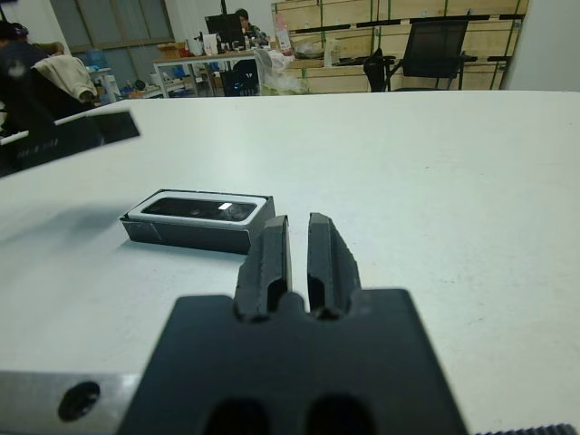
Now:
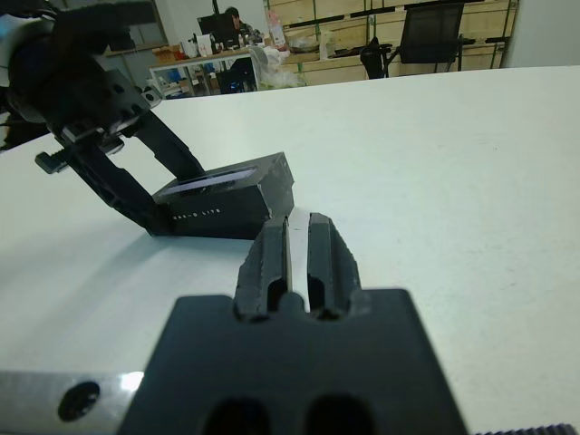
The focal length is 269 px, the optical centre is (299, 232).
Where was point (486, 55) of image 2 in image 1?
[487, 73]
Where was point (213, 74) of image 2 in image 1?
[217, 73]
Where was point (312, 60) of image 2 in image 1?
[316, 66]
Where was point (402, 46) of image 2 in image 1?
[405, 59]
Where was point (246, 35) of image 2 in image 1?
[252, 37]
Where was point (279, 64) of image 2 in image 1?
[283, 68]
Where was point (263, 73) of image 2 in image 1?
[266, 76]
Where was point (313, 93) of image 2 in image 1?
[314, 102]
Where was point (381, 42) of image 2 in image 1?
[384, 53]
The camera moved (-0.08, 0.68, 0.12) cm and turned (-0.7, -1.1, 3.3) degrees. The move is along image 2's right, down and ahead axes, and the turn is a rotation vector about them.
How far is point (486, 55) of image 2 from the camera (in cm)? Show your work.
Match in image 1: (487, 73)
Lens distortion: small
Corrected for the turn = (487, 73) rotated by (0.7, 1.1, -3.3) degrees = (486, 55)
Parallax in x = 486 - 486 = 0 px, too small to triangulate
Depth ~ 207.7 cm
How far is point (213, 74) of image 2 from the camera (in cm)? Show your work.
Match in image 1: (217, 73)
Lens distortion: small
Corrected for the turn = (217, 73) rotated by (0.7, 1.1, -3.3) degrees = (213, 74)
Parallax in x = 213 - 213 = 0 px, too small to triangulate
Depth ~ 350.7 cm
